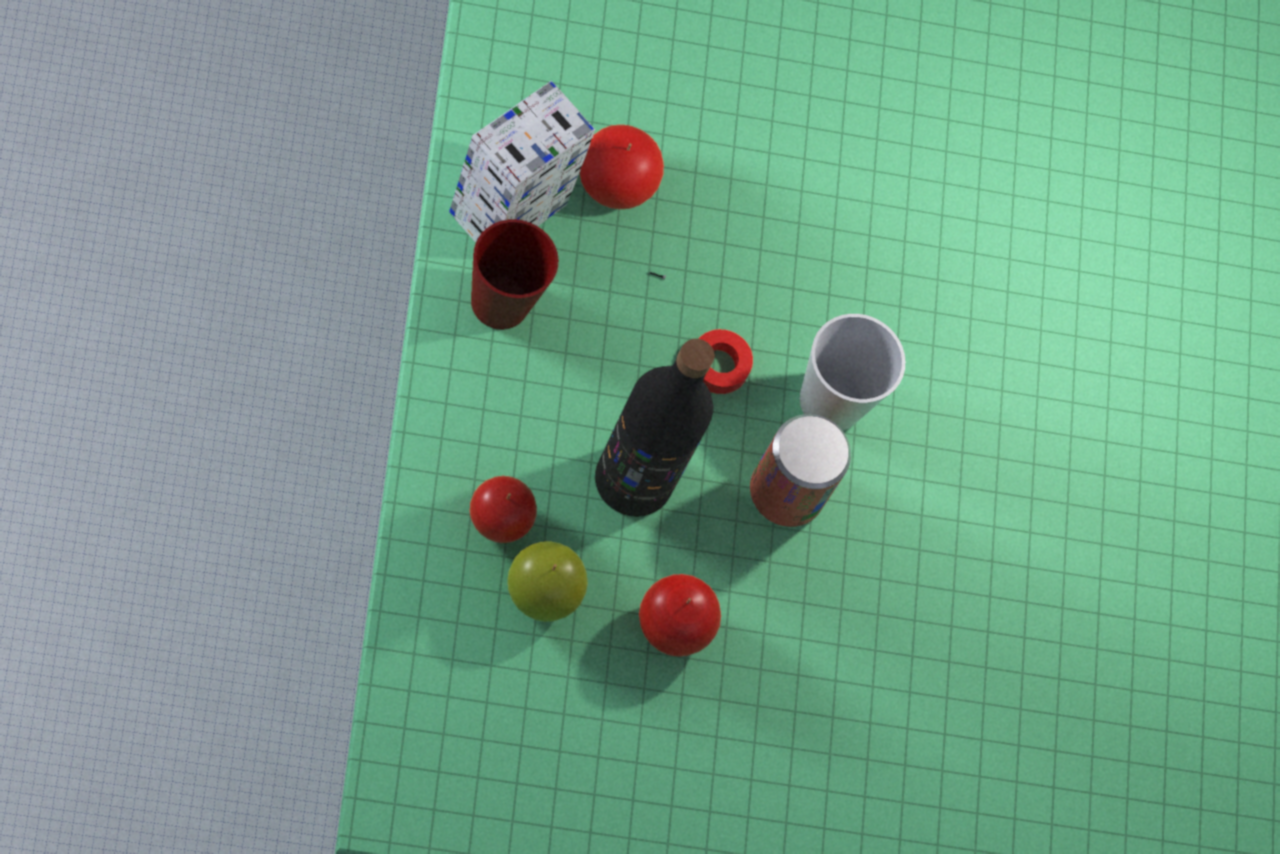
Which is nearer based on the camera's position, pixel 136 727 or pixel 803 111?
pixel 803 111

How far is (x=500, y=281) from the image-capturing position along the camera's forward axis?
3271mm

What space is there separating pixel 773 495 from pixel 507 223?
1.165ft

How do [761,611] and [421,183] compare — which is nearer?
[761,611]

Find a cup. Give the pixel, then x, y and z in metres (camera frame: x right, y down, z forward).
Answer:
[511, 272], at (-0.123, -0.148, 3.264)

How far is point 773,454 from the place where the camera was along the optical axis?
10.317ft

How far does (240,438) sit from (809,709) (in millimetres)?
1211

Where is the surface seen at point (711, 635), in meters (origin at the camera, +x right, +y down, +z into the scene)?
(0.065, 0.191, 3.126)

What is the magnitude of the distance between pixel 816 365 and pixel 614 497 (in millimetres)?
225

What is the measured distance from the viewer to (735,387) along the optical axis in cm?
326.8

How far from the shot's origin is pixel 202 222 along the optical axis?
4.262m

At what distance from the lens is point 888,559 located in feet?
10.635

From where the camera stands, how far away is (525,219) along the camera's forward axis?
325.2cm

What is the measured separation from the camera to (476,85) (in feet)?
10.992

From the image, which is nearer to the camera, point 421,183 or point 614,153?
point 614,153

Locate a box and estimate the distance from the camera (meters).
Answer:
[522,163], 3.141 meters

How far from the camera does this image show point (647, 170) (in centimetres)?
327.2

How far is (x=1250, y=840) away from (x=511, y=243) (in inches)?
35.13

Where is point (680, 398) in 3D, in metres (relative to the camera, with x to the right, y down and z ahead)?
(0.036, -0.025, 3.001)
